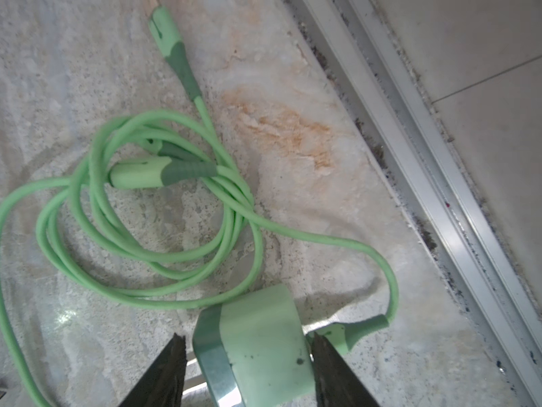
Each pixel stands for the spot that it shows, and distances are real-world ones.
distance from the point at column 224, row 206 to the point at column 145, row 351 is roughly 8.8 centimeters
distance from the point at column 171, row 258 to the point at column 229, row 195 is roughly 3.7 centimeters
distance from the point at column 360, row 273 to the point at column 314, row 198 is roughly 4.5 centimeters
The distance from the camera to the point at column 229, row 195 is 10.0 centimeters.
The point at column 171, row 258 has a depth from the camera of 9.6 centimeters.
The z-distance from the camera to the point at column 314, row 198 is 11.6 centimeters.
